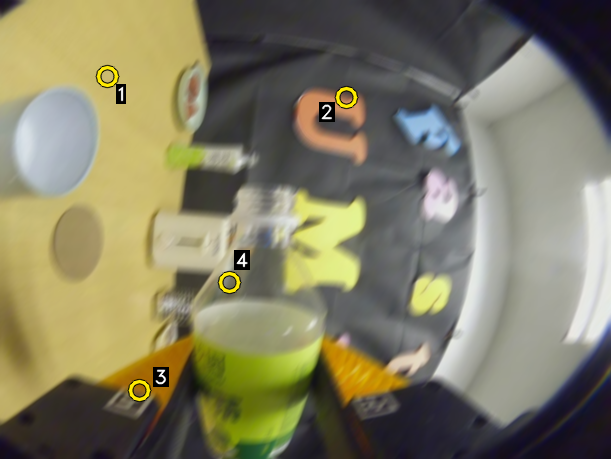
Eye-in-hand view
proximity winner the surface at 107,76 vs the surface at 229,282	The surface at 229,282
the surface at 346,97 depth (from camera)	0.94 m
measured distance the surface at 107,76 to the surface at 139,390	0.44 m
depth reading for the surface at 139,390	0.06 m
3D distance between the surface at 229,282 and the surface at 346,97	1.10 m
